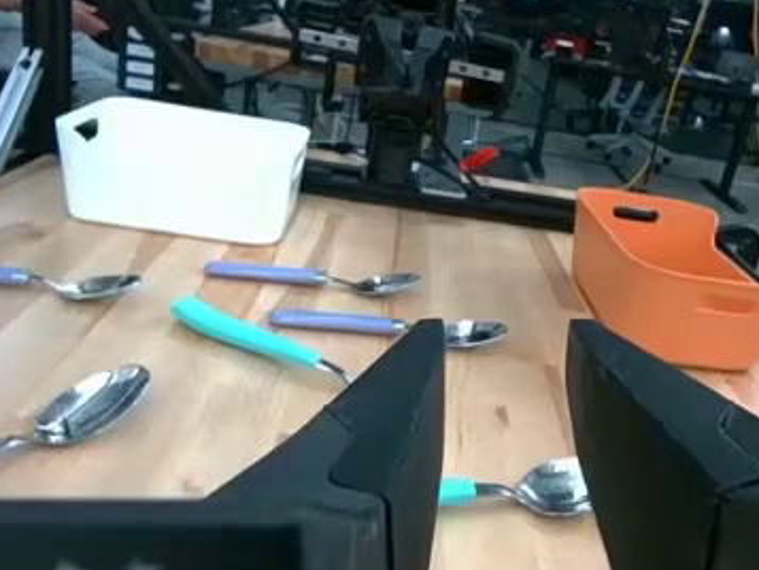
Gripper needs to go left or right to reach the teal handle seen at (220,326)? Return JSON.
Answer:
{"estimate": "left"}
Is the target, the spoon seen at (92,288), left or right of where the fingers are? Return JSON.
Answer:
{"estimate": "left"}
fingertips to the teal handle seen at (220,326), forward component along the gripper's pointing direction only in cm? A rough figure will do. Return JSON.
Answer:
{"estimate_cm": 27}
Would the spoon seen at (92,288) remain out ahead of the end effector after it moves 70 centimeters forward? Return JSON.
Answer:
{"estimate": false}
